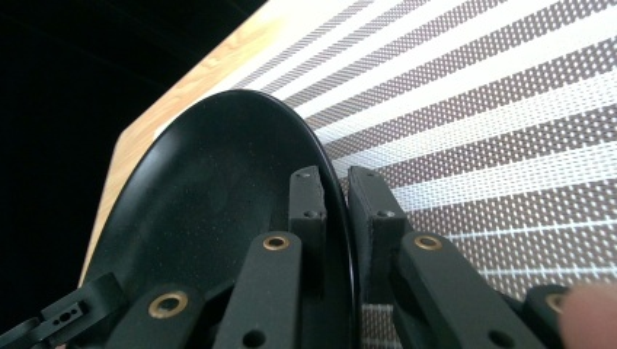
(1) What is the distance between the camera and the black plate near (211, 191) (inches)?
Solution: 7.5 in
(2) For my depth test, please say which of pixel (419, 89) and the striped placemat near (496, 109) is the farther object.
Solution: pixel (419, 89)
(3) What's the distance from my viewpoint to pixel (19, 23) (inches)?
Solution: 35.9 in
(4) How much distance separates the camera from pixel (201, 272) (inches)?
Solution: 6.9 in
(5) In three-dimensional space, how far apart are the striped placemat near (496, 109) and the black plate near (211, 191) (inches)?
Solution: 6.0 in
